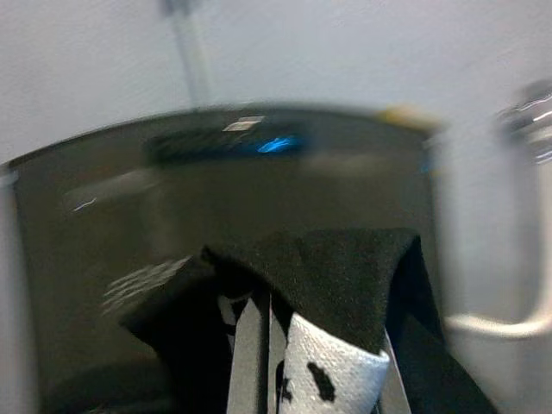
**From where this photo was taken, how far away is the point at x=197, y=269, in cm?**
I'd say 10.9 centimetres.

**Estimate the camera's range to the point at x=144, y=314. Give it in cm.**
Somewhere near 11.5 centimetres.

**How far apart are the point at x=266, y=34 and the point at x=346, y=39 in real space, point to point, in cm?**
About 10.9 centimetres, straight-line.

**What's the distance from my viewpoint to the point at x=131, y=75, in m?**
I'd say 0.480 metres.

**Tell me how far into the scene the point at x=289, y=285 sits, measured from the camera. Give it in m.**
I'd say 0.074 metres.

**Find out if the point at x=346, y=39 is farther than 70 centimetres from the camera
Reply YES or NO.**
NO

